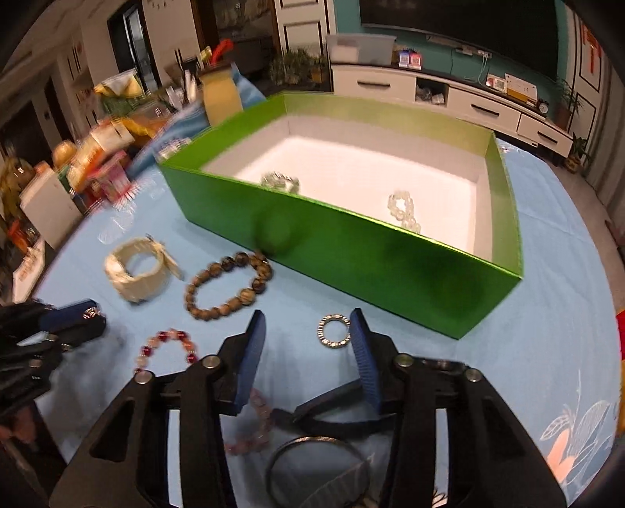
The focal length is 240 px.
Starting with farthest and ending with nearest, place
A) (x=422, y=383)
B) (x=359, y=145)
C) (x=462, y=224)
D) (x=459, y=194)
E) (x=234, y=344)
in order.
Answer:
(x=359, y=145) > (x=459, y=194) > (x=462, y=224) > (x=234, y=344) > (x=422, y=383)

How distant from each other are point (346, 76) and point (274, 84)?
61.9cm

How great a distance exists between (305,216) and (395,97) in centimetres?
177.2

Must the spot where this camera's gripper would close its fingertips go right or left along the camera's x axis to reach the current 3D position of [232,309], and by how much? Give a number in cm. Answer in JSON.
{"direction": "left", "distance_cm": 5.5}

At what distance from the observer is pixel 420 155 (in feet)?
0.820

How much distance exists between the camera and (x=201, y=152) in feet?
0.720

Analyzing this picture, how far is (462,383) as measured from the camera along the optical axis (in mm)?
62

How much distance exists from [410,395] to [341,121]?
302 mm

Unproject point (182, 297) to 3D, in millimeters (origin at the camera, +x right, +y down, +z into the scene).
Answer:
(-103, 35, 175)

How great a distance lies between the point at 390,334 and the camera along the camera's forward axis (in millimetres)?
142

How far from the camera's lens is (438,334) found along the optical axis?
0.137m

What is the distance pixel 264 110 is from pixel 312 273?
0.758 ft

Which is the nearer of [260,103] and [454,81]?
[260,103]

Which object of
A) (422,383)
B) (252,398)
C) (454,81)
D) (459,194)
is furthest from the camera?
(454,81)

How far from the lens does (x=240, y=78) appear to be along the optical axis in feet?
1.303

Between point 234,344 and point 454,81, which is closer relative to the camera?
point 234,344

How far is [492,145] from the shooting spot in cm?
16.9

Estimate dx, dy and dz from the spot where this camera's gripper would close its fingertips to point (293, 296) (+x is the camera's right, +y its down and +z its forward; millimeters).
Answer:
(-12, -7, 39)

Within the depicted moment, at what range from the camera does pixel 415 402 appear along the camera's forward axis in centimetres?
5.7

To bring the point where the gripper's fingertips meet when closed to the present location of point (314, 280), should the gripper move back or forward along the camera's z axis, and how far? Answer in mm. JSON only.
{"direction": "forward", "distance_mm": 46}

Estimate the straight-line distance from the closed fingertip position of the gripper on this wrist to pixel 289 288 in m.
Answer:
0.048

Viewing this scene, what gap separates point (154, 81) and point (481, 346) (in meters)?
4.108

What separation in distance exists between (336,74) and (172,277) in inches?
70.55

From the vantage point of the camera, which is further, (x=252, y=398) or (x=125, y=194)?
(x=125, y=194)

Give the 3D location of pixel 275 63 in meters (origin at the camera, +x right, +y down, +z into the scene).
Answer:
(-0.270, -1.529, 1.465)

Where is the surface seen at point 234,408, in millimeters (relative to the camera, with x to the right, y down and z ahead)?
(-24, 49, 62)

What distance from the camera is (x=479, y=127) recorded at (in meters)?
0.181
